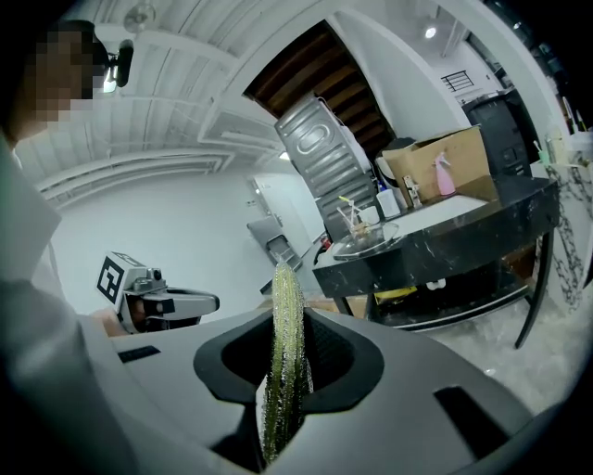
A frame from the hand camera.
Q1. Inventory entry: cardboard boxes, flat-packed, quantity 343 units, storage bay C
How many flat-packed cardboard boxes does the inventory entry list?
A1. The entry lists 343 units of flat-packed cardboard boxes.

Q2. Kindly provide the distance between pixel column 197, row 131 and the point at column 366, row 242. (in m)
A2. 2.37 meters or so.

Q3. What's the camera depth reading for pixel column 245, row 264? (in m)
A3. 2.08 meters or so.

Q4. From where this photo was taken, how far away is the point at column 366, row 242? (in m)
A4. Close to 0.52 meters.

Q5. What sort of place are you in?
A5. You are indoors, in a white-walled room with a dark table and assorted equipment.

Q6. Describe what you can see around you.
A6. A long, bumpy green object that looks like a cucumber or bitter melon stands upright between the grey and black parts in front of you. To the right, a dark table holds an open cardboard box and several bottles, while to the left a person with a blurred face is next to a device with a black-and-white square marker. The walls and ceiling are mostly white, with a dark slatted section overhead.

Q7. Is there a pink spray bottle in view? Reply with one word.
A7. Yes

Q8. Quick one: pixel column 328, row 302 nearer the lens than pixel column 257, row 261? True or false?
A8. True.

